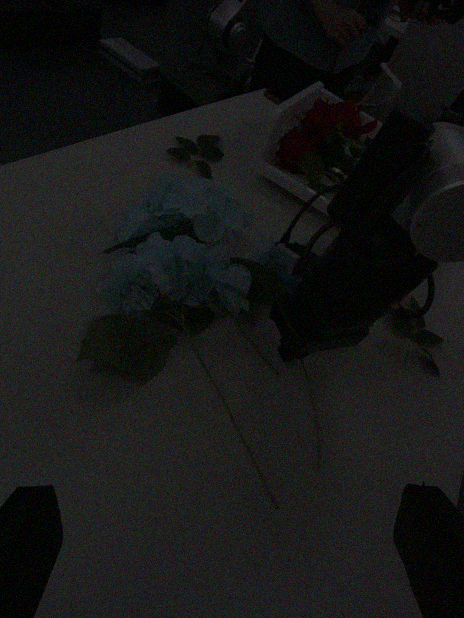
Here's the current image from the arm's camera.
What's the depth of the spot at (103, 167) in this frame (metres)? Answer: 0.59
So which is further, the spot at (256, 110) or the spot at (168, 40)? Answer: spot at (168, 40)
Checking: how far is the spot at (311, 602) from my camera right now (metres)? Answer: 0.33
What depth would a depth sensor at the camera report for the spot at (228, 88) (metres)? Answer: 2.28
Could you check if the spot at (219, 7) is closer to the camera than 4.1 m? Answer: yep
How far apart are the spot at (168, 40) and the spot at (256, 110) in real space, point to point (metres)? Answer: 2.62
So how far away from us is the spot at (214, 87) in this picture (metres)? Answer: 2.25
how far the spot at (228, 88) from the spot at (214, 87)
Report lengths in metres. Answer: 0.09
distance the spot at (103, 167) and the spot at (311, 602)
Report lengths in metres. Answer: 0.61
